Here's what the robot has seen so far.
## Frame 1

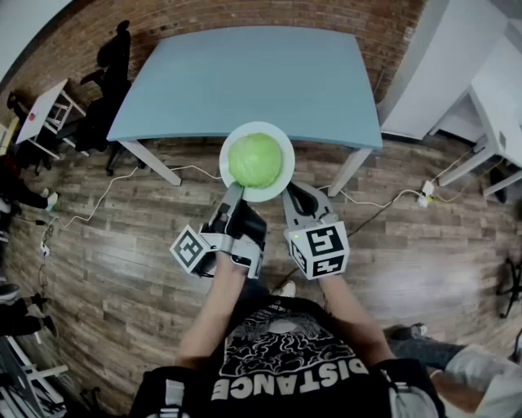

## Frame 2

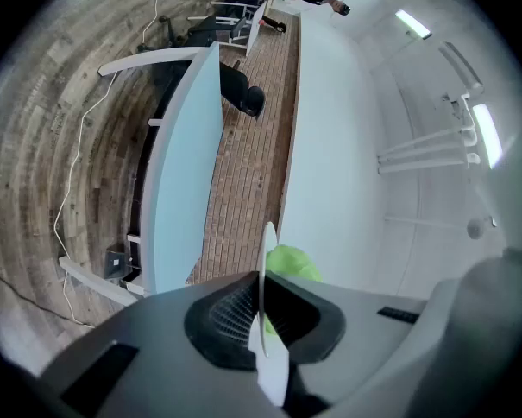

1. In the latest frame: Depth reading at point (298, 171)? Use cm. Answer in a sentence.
Measured from the camera, point (298, 171) is 110.4cm away.
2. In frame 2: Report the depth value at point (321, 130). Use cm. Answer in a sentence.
Point (321, 130) lies at roughly 113.9cm from the camera.
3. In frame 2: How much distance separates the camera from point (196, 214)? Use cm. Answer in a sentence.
Measured from the camera, point (196, 214) is 74.4cm away.
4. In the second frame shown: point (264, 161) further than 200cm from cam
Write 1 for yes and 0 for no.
0
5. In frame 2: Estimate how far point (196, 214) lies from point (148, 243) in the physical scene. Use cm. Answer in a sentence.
The straight-line distance between point (148, 243) and point (196, 214) is 47.4cm.
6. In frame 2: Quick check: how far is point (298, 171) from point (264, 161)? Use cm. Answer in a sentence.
Going straight from point (298, 171) to point (264, 161) covers 32.3cm.
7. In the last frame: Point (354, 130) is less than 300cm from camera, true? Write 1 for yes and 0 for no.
1
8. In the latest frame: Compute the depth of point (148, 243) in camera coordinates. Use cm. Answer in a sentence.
The camera is separated from point (148, 243) by 28.1cm.
